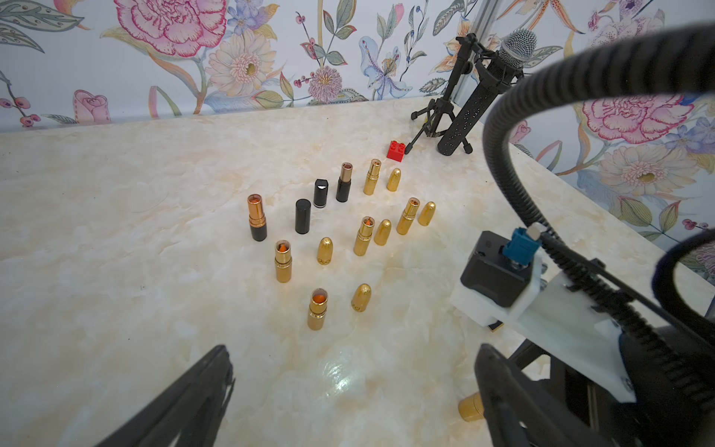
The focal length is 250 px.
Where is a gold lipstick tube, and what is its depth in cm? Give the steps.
Location: (413, 203)
Edges: (399, 233), (416, 198)
Size in the image = sqrt((416 - 399)**2 + (233 - 198)**2) = 39 px
True size ~ 5.6 cm
Distance from the camera = focal length * true size / size in the image = 250 * 5.6 / 39 = 35.9 cm
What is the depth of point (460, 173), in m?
0.533
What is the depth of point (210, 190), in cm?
37.9
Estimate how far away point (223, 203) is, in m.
0.366
